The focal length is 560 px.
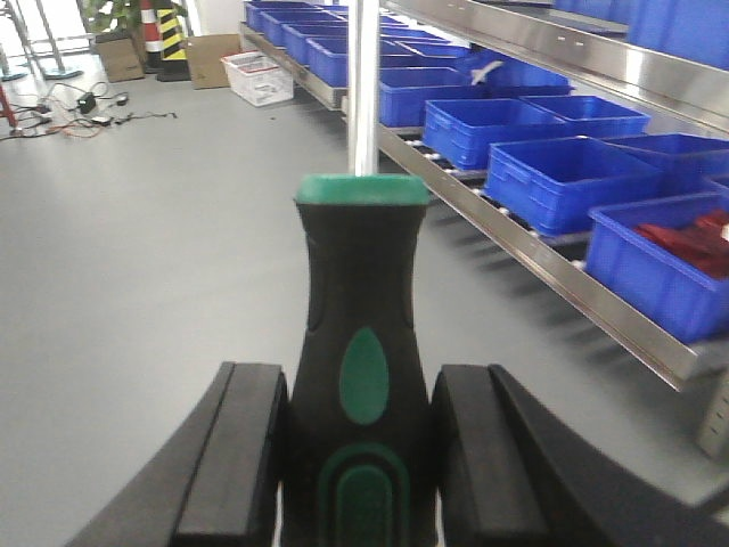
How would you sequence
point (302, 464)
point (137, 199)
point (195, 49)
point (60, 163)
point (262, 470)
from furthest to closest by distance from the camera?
point (195, 49) → point (60, 163) → point (137, 199) → point (302, 464) → point (262, 470)

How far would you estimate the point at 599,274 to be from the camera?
53.09 inches

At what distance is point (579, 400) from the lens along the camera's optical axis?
4.900 ft

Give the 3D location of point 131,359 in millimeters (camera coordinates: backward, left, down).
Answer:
(-1714, 700, 316)

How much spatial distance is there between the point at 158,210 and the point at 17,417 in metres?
1.145

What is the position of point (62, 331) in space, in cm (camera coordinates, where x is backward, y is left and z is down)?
(-183.1, 97.0, 24.6)

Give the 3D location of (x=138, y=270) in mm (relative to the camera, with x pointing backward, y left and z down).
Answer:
(-2101, 835, 59)

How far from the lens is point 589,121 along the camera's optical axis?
2.020 m

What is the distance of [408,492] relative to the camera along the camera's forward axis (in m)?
0.104

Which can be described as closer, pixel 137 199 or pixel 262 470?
pixel 262 470

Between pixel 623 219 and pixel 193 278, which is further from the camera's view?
pixel 193 278

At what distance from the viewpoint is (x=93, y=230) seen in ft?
7.726

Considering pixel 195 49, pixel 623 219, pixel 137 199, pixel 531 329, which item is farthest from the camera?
pixel 195 49

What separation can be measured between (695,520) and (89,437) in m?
1.661

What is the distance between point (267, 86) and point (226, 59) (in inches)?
15.51

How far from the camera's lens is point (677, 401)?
1.475 m

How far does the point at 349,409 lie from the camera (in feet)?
0.339

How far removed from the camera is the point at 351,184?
0.338 feet

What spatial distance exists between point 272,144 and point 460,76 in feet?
3.615

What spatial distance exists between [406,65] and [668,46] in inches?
71.36

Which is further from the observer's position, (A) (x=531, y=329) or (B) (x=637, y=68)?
(A) (x=531, y=329)

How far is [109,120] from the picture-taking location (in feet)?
11.326

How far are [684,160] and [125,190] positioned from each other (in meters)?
2.277
